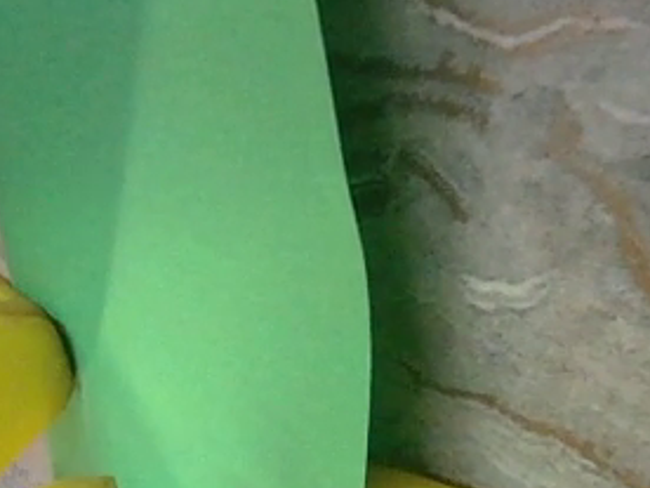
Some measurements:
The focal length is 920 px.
> Give the depth of the sheet located at <170, 140> relative to the camera.
10.2 cm.
> Give the depth of pixel <71, 43> relative to the camera.
11.3 cm.
> Give the depth of pixel <410, 144> relative to the camera.
8.3 cm.
> Give the depth of pixel <531, 279> relative to the camera.
7.8 cm.
